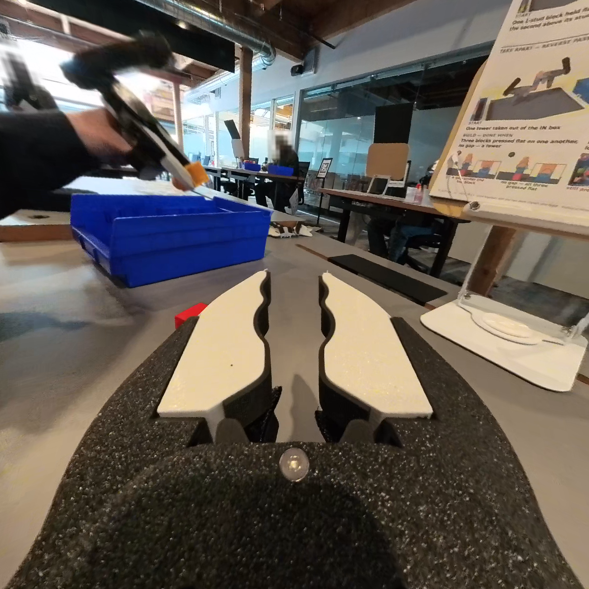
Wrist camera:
Prompt: What's the distance to the spot at column 382, row 222 from the camera position, in feet?
Response: 7.6

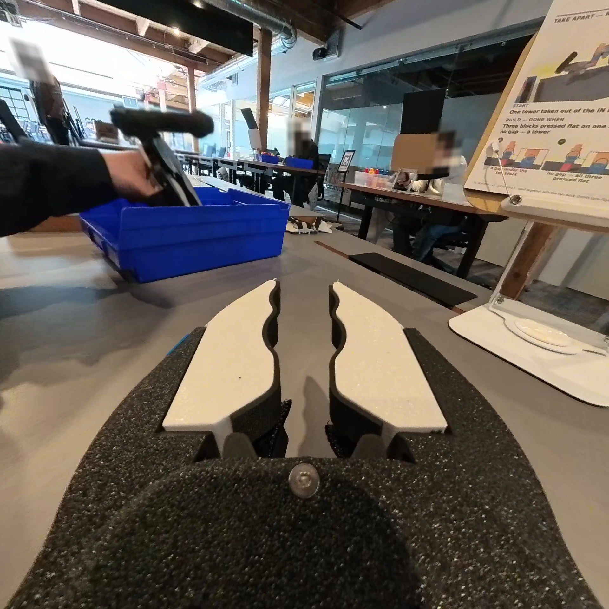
Prompt: What's the distance to the spot at column 581, row 291 from the camera position, in feet?
Response: 9.0

